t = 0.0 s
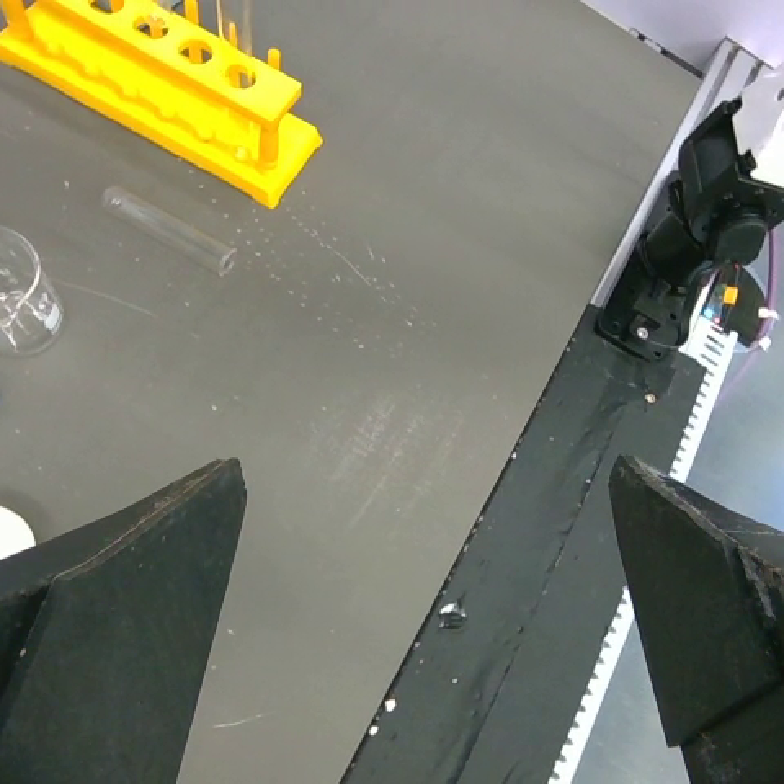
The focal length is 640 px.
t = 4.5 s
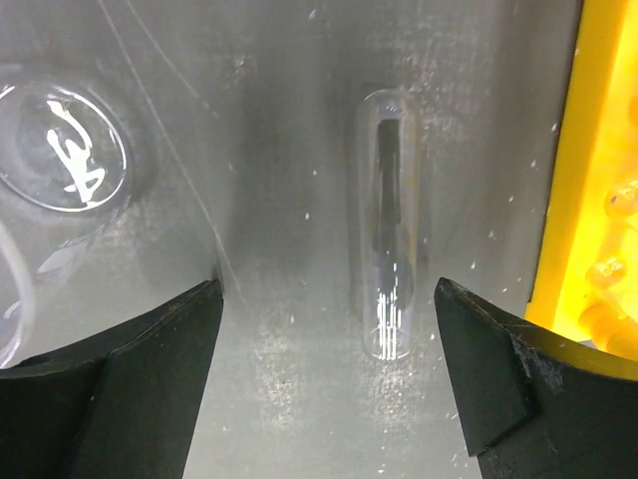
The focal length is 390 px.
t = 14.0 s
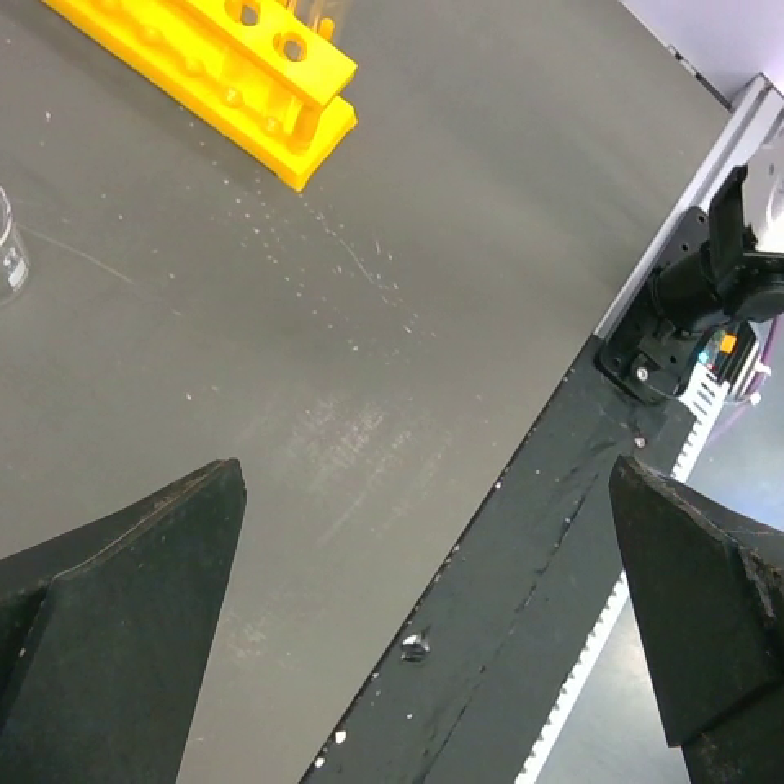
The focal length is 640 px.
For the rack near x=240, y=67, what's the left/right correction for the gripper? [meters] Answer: 0.113 to the left
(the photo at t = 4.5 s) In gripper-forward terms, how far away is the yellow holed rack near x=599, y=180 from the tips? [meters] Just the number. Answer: 0.016
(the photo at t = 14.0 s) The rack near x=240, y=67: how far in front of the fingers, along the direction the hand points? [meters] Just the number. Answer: 0.316
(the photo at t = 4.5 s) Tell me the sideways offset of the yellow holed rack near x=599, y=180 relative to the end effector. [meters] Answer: 0.089 to the right
